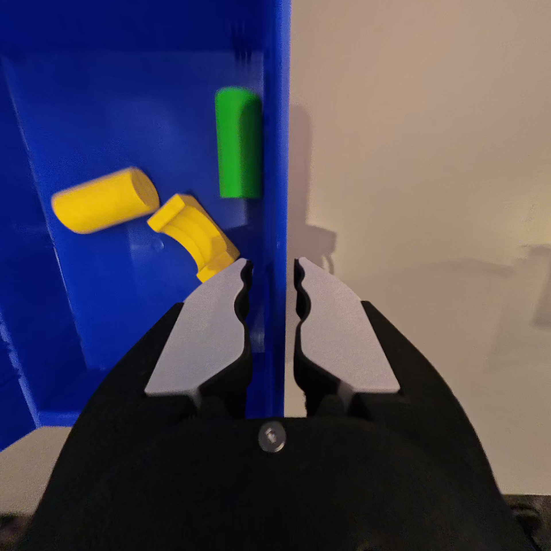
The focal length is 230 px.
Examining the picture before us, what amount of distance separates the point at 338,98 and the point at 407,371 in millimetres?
183

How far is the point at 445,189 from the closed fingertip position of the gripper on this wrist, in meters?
0.153

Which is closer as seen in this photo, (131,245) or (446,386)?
(446,386)

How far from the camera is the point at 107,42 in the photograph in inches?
5.86

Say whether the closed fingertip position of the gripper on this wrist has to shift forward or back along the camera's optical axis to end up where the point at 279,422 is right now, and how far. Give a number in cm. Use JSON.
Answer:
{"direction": "back", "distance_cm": 9.3}

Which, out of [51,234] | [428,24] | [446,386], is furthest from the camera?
[51,234]

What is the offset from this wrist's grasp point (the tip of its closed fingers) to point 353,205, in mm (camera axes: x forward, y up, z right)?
(42, 50, 65)

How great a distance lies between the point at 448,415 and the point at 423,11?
0.764 feet

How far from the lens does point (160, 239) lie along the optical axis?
0.197 metres

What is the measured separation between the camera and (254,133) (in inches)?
5.87

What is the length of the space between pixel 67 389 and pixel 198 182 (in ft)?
0.740

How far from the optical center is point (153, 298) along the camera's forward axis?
0.212 meters

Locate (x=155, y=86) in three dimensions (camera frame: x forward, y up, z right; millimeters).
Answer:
(163, 133, -85)

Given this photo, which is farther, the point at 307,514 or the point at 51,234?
the point at 51,234

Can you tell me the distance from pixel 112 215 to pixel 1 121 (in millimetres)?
97

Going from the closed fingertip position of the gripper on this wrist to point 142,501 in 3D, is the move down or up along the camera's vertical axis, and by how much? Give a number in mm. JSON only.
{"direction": "down", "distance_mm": 47}

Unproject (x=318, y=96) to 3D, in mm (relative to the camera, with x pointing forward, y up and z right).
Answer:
(165, 128, 31)

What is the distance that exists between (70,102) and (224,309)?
20.3cm

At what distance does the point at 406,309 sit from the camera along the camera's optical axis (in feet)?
0.699

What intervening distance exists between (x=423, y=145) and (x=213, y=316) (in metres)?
0.195

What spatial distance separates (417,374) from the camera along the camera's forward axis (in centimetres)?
6.7

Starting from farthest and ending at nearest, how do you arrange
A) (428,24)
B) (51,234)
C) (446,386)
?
(51,234), (428,24), (446,386)

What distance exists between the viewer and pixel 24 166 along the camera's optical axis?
0.577 feet

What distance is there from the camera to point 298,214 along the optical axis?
0.191 meters

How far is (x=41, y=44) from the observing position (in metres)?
0.151

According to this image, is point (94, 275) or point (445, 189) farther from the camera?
point (94, 275)

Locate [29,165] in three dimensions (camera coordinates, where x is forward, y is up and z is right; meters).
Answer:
(0.179, 0.085, -0.190)
